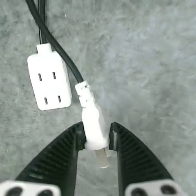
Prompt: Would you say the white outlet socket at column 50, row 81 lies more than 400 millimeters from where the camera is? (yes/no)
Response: no

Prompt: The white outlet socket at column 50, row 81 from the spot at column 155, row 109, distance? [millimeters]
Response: 118 millimeters

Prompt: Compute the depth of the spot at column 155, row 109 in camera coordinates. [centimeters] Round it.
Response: 20 centimeters

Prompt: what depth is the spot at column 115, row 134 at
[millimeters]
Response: 120 millimeters

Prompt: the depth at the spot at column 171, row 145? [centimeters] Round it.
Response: 23 centimeters

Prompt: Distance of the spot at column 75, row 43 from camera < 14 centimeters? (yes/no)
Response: no

